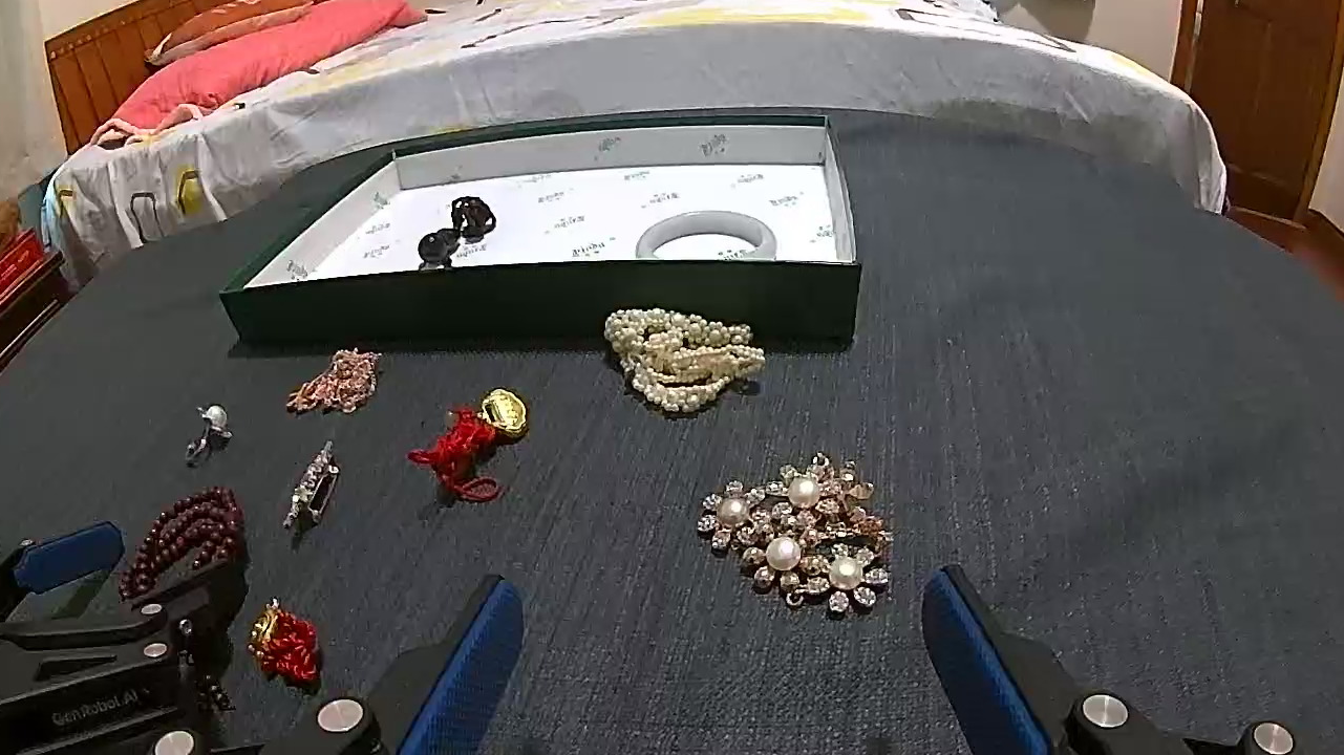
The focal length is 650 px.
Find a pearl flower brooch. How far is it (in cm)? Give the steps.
Pixel: (805, 531)
Endpoints: (741, 564), (882, 519)
Apparent size = sqrt((882 - 741)^2 + (564 - 519)^2) = 148 px
True size ≈ 4.2 cm
Depth = focal length * true size / apparent size = 650 * 4.2 / 148 = 18.4 cm
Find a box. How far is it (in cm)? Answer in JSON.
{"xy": [583, 190], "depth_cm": 38.7}
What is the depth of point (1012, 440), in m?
0.209
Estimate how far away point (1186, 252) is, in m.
0.329
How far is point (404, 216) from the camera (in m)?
0.386
